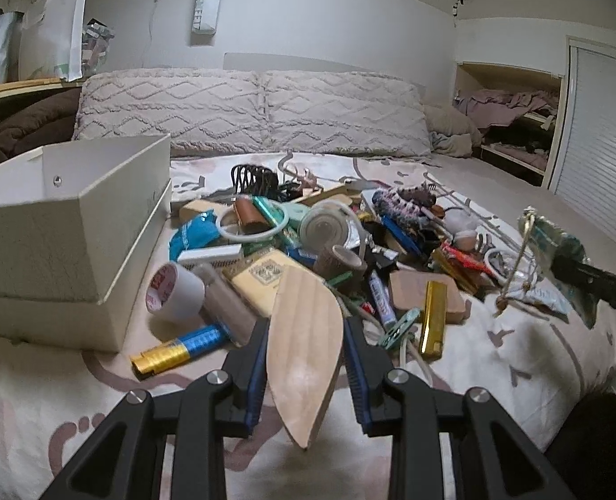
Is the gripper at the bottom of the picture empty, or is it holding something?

It is holding a pale wooden piece with a pointed end between its two jaws.

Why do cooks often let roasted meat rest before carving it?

Resting helps the meat hold on to its juices, so less runs out when it is cut.

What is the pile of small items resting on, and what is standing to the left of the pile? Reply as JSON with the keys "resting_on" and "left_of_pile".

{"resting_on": "bed", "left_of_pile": "white box"}

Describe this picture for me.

A black gripper holds a pale, leaf-shaped wooden piece in front of a jumble of small household items spread on a bed, with a white box to the left and a drawstring pouch held by another gripper at the right.

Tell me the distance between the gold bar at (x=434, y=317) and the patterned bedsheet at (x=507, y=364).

3.2 inches

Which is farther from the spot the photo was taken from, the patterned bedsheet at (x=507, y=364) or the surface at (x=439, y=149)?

The surface at (x=439, y=149)

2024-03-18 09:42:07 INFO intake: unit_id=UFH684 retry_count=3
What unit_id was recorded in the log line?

UFH684

